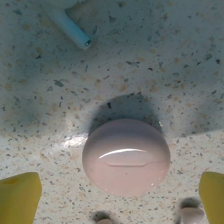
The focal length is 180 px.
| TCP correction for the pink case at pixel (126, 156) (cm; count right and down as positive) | +0.3, -1.1 |
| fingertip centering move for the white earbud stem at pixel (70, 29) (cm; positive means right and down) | -2.2, -7.0 |
